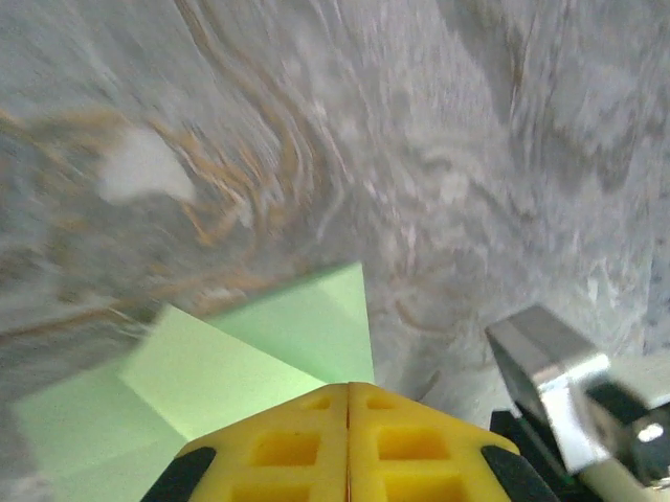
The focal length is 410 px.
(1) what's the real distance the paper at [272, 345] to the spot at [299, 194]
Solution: roughly 4.7 cm
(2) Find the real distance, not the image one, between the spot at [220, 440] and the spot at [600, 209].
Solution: roughly 36.6 cm
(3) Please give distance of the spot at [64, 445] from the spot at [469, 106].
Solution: roughly 19.1 cm
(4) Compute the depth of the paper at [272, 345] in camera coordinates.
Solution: roughly 12.5 cm
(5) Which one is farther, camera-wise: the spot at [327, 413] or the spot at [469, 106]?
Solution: the spot at [469, 106]
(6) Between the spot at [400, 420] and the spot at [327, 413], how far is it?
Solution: roughly 1.3 cm
